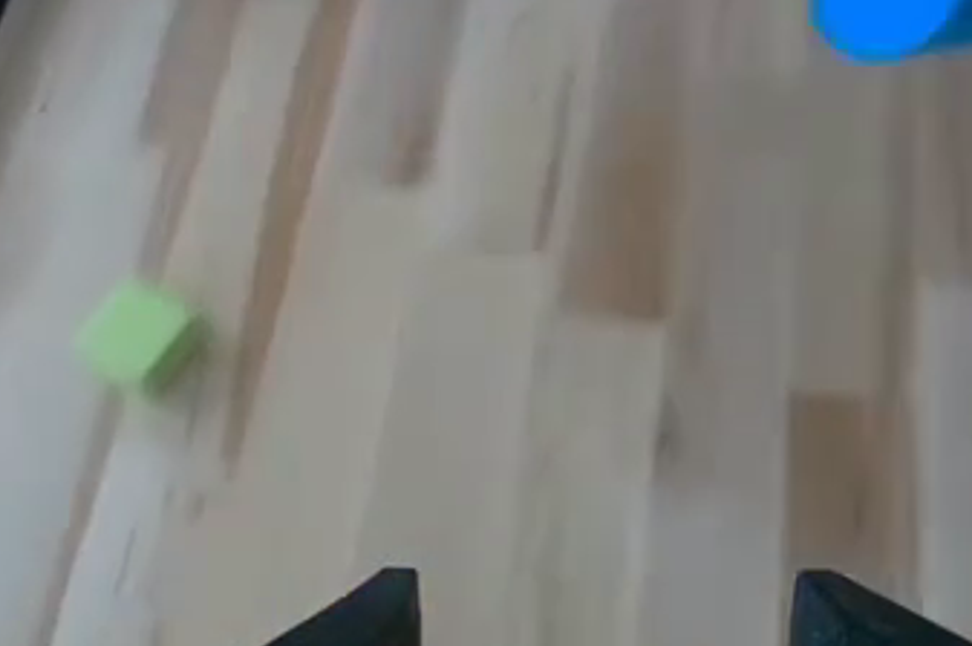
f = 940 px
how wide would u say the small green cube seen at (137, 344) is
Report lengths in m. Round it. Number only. 0.03
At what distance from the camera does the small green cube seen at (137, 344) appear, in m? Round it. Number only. 0.31
